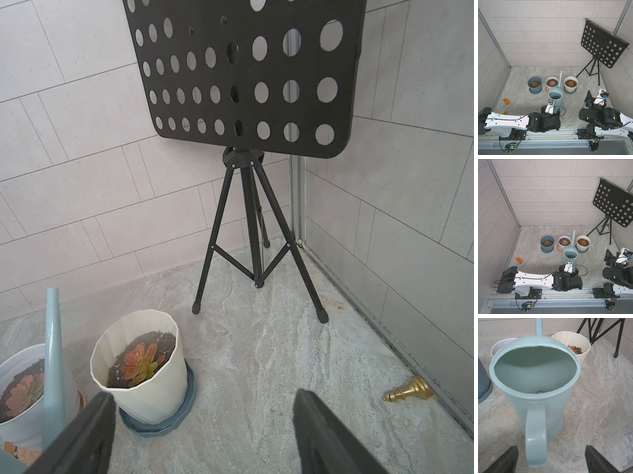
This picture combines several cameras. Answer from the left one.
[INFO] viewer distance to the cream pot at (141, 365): 0.427 meters
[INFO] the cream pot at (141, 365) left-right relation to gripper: left
